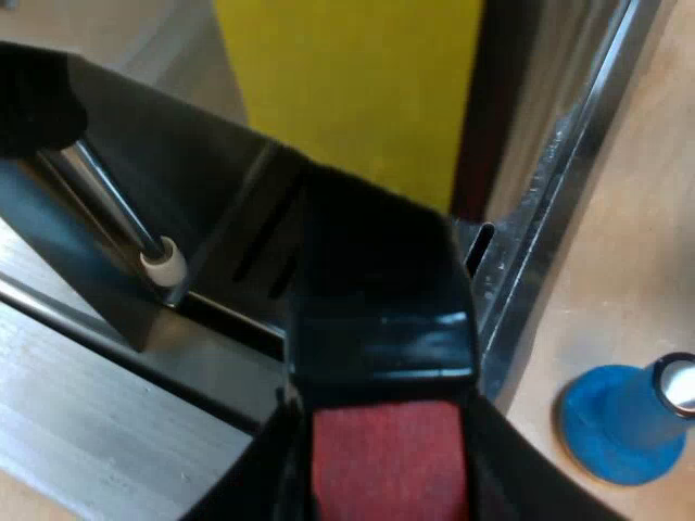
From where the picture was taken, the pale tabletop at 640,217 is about 33 centimeters away.
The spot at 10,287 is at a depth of 26 centimeters.
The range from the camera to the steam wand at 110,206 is 19 centimeters.
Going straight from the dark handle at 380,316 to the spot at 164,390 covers 17 centimeters.
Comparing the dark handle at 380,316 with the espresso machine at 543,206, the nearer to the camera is the dark handle.
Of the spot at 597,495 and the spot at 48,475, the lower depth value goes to the spot at 48,475.
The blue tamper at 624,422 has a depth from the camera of 25 centimeters.
